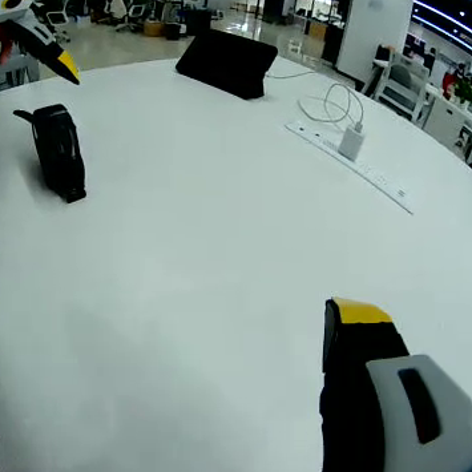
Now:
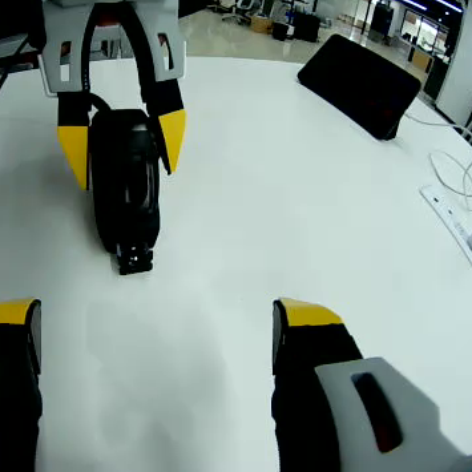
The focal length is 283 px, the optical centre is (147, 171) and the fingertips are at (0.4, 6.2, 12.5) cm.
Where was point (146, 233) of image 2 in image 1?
[78, 172]
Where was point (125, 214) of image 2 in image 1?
[63, 163]
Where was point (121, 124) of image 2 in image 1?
[47, 114]
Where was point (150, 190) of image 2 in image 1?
[74, 144]
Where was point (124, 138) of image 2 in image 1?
[53, 120]
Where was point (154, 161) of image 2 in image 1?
[72, 128]
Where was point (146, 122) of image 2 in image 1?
[64, 109]
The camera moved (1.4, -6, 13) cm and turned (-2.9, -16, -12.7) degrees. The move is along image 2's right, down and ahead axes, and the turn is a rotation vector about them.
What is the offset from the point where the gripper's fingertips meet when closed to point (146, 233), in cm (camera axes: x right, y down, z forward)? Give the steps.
Match in image 1: (78, 172)
Lens distortion: small
Corrected for the turn = (78, 172) rotated by (2.9, 16, 12.7) degrees = (161, 152)
Parallax in y = 152 − 233 = -81 px
Pixels from centre = 152 − 171 = -19 px
Depth = (focal length × move down − pixels from centre × move ahead) ÷ parallax = (283 × (-6) − (-19) × 13) ÷ (-81) = (-1698 − (-247)) ÷ (-81) = -1451 ÷ (-81) = 17.9 cm
Right of the camera = (x − centre x) × depth ÷ focal length = (146 − 147) × 17.9 ÷ 283 = -0.1 cm
Down from the camera = (y − centre y) × depth ÷ focal length = (233 − 171) × 17.9 ÷ 283 = 3.9 cm
Offset = (right, down, depth) − fingertips = (-0.1, 3.9, 17.9) − (0.4, 6.2, 12.5) = (-0.5, -2.3, 5.4) cm
Is that point where the fingertips would close? no
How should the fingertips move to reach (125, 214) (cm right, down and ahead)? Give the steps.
Match in image 1: (63, 163)
Lens distortion: small
Corrected for the turn = (63, 163) rotated by (2.9, 16, 12.7) degrees = (149, 140)
Parallax in y = 140 − 214 = -74 px
Pixels from centre = 140 − 171 = -31 px
Depth = (focal length × move down − pixels from centre × move ahead) ÷ parallax = (283 × (-6) − (-31) × 13) ÷ (-74) = (-1698 − (-403)) ÷ (-74) = -1295 ÷ (-74) = 17.5 cm
Right of the camera = (x − centre x) × depth ÷ focal length = (125 − 147) × 17.5 ÷ 283 = -1.4 cm
Down from the camera = (y − centre y) × depth ÷ focal length = (214 − 171) × 17.5 ÷ 283 = 2.7 cm
Offset = (right, down, depth) − fingertips = (-1.4, 2.7, 17.5) − (0.4, 6.2, 12.5) = (-1.8, -3.5, 5.0) cm
Is that point where the fingertips would close? no
